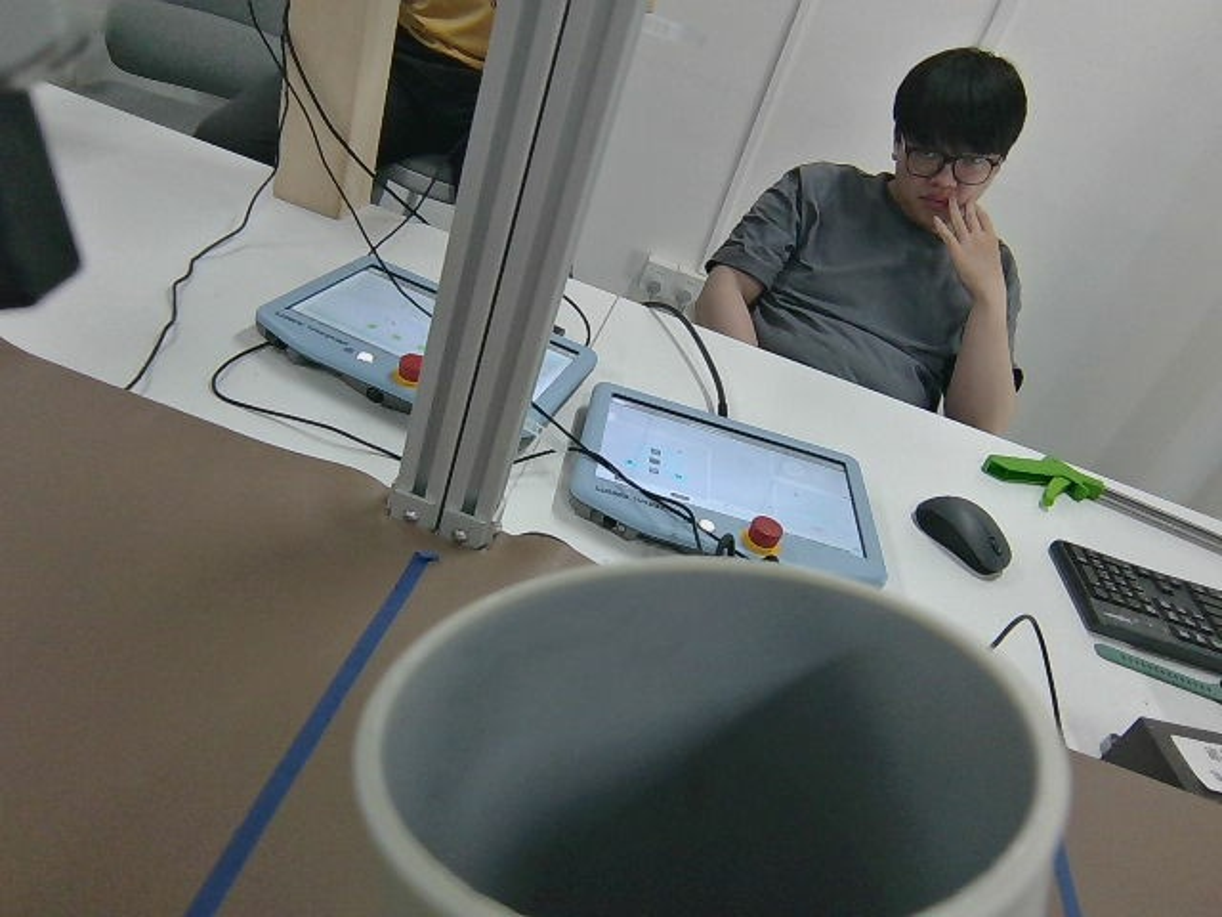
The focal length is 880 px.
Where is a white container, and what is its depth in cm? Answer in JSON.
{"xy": [694, 736], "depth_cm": 14.8}
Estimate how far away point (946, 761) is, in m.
0.12
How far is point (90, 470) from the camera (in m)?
0.51
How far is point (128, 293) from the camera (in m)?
0.87
